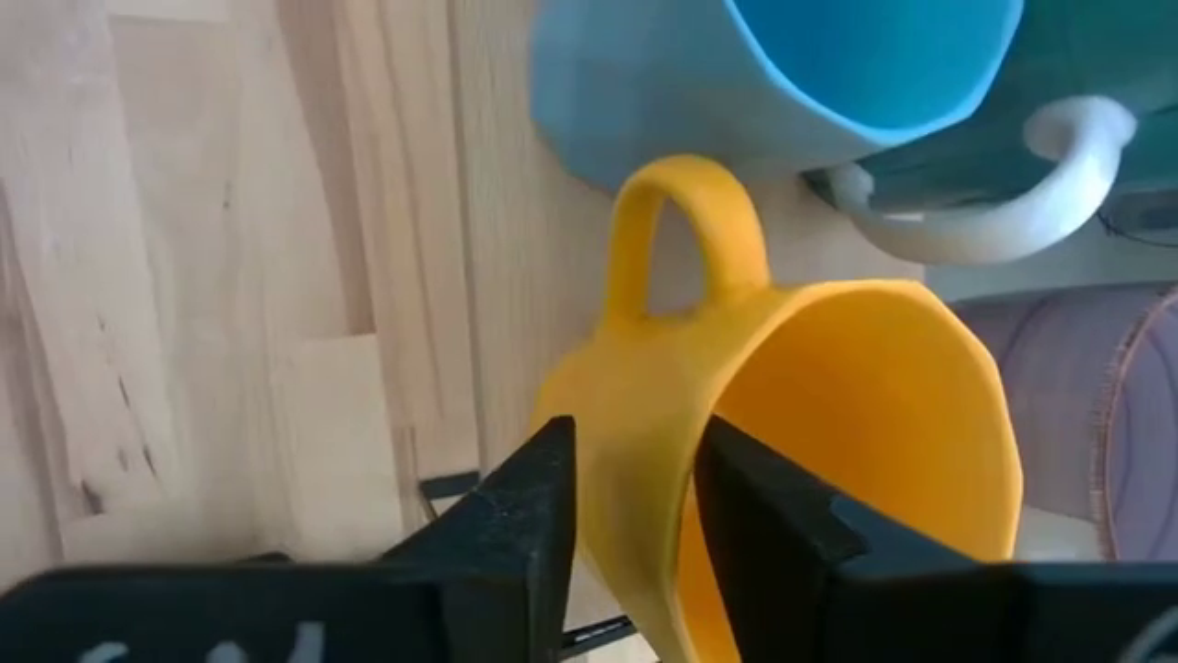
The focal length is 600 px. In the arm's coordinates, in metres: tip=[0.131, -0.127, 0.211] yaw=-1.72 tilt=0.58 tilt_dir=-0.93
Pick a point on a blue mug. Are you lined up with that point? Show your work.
Blue mug: at (779, 85)
Where the gripper would land: (502, 403)
Gap right in the picture ≈ 0.024 m
Gap up in the picture ≈ 0.064 m
Picture right, in the arm's axes = (cos(yaw), sin(yaw)) = (cos(-1.72), sin(-1.72)) = (-0.149, -0.989)
Picture up, in the arm's axes = (-sin(yaw), cos(yaw)) = (0.989, -0.149)
Move = gap right × picture right + gap up × picture up = 0.024 × (-0.149, -0.989) + 0.064 × (0.989, -0.149) = (0.060, -0.033) m
Target = tip + move = (0.131, -0.127) + (0.060, -0.033) = (0.191, -0.160) m
Distance to move = √(0.060² + (-0.033)²) = 0.068 m
Lined up (within 0.02 m)? 0.068 ≥ 0.02, so no
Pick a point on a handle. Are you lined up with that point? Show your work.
Handle: at (1077, 131)
Where the gripper would land: (502, 403)
Gap right in the picture ≈ 0.104 m
Gap up in the picture ≈ 0.065 m
Picture right, in the arm's axes = (cos(yaw), sin(yaw)) = (cos(-1.72), sin(-1.72)) = (-0.149, -0.989)
Picture up, in the arm's axes = (-sin(yaw), cos(yaw)) = (0.989, -0.149)
Move = gap right × picture right + gap up × picture up = 0.104 × (-0.149, -0.989) + 0.065 × (0.989, -0.149) = (0.049, -0.113) m
Target = tip + move = (0.131, -0.127) + (0.049, -0.113) = (0.180, -0.240) m
Distance to move = √(0.049² + (-0.113)²) = 0.123 m
Lined up (within 0.02 m)? 0.123 ≥ 0.02, so no
